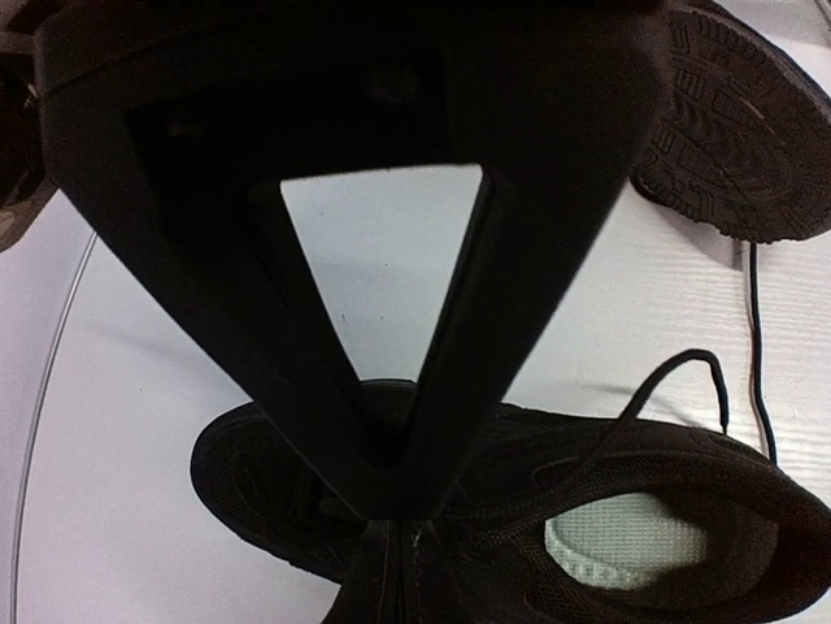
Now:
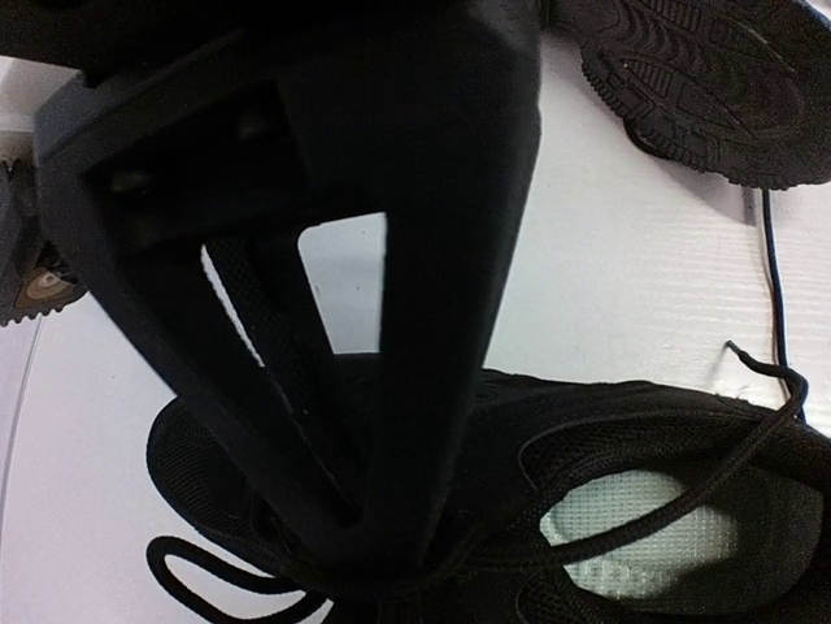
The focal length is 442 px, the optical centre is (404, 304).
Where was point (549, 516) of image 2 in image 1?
[551, 525]
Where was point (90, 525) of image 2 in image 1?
[114, 527]
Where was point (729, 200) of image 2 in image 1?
[719, 248]
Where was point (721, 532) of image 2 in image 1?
[693, 542]
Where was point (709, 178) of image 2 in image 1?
[702, 228]
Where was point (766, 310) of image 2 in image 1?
[746, 348]
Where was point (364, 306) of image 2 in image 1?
[386, 333]
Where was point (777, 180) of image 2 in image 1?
[763, 234]
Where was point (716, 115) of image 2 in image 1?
[712, 174]
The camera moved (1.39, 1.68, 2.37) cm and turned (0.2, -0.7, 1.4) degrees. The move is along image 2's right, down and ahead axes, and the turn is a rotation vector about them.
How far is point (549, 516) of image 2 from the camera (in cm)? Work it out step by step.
Same point in image 1: (551, 525)
Lens distortion: too large to triangulate
Depth ≈ 12.7 cm
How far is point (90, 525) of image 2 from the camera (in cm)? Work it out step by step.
Same point in image 1: (114, 527)
Lens distortion: too large to triangulate
Depth ≈ 24.0 cm
